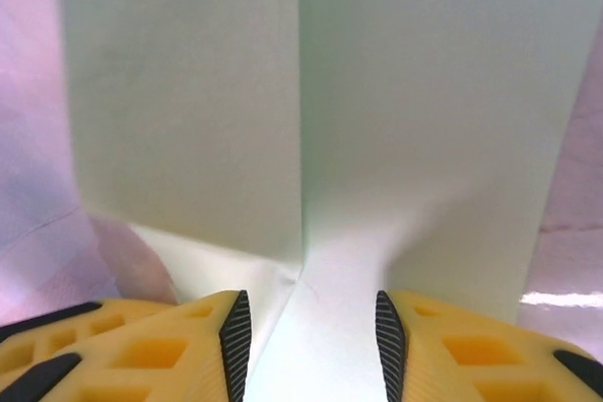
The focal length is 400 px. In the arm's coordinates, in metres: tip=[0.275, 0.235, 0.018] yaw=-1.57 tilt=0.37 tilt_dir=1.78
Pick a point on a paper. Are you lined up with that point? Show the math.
Paper: pixel (312, 78)
Going straight down, the gripper lands at: (327, 277)
Offset right in the picture ≈ -0.003 m
Offset up in the picture ≈ 0.052 m
Picture right, in the arm's axes = (cos(yaw), sin(yaw)) = (cos(-1.57), sin(-1.57)) = (0.001, -1.000)
Picture up, in the arm's axes = (-sin(yaw), cos(yaw)) = (1.000, 0.001)
Move = offset right * picture right + offset up * picture up = -0.003 * (0.001, -1.000) + 0.052 * (1.000, 0.001) = (0.052, 0.003) m
New position = tip + move = (0.275, 0.235) + (0.052, 0.003) = (0.327, 0.238) m
Length of the move = sqrt(0.052^2 + 0.003^2) = 0.052 m
Lined up (within 0.02 m)? 0.052 >= 0.02, so no
